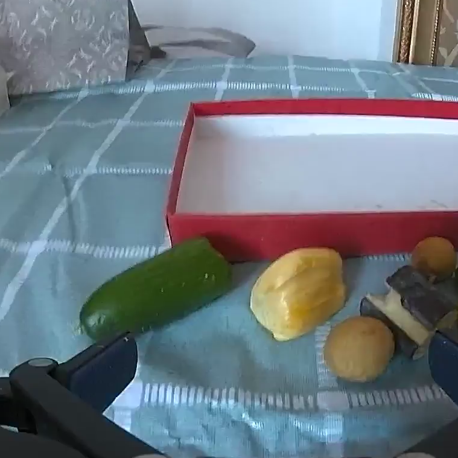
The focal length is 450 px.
To grasp the round tan fruit near column 357, row 352, the gripper must open about 2.9 cm.
For the long dark green fruit near column 183, row 279, the width is 3.2 cm.
Measured from the camera, the closer of the round tan fruit near column 357, row 352 and the long dark green fruit near column 183, row 279 is the round tan fruit.
